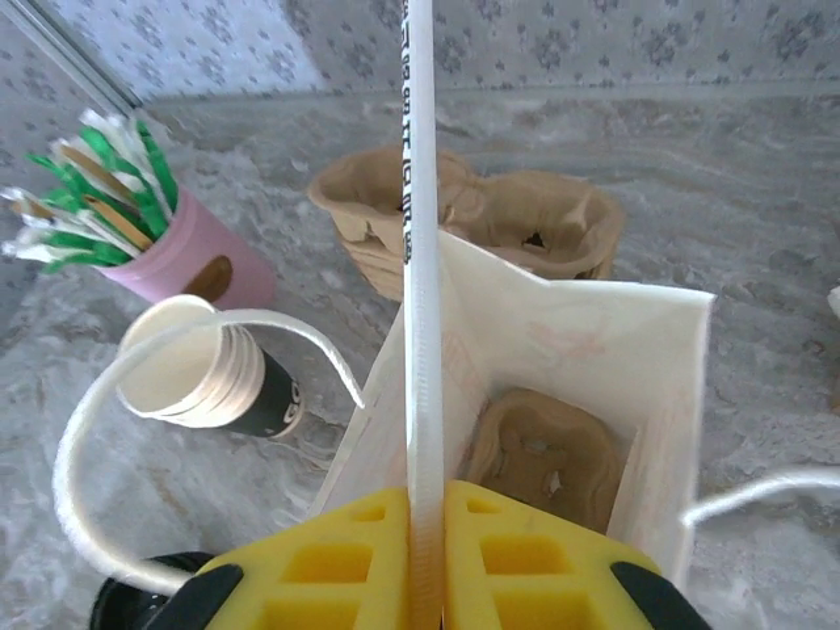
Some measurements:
- Tell me the sideways offset of the brown carrier seen at (545, 460) relative to the end effector. Measure in m. Number only. Count right as positive.
= 0.10
- What move do the gripper fingers need, in their own frame, to reach the thin white wrapped straw seen at (421, 236)? Measure in m. Number only. Use signs: + is right and up and forward.
= 0.00, 0.05, 0.02
- Left of the end effector or right of it, where's the open white paper bag seen at (578, 327)?
= right
- Along the approach axis, how far is the open white paper bag seen at (578, 327) ahead of the jaws? Measure in m. Number only.
= 0.12
